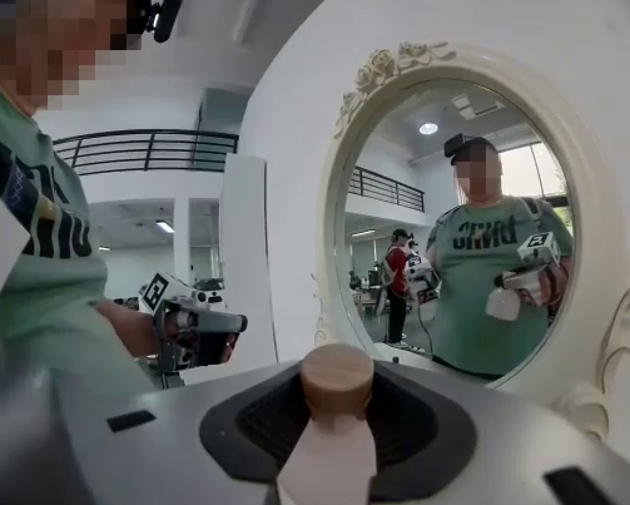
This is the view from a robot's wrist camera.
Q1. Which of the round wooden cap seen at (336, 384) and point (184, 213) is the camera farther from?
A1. I'd go with point (184, 213).

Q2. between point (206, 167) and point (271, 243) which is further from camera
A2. Point (206, 167), it's more distant.

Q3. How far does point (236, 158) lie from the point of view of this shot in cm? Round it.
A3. That's 114 centimetres.

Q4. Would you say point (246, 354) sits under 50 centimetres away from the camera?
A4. No

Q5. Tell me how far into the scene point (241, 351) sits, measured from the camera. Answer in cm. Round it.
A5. Estimated at 104 centimetres.

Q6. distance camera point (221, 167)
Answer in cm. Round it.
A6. Roughly 334 centimetres.

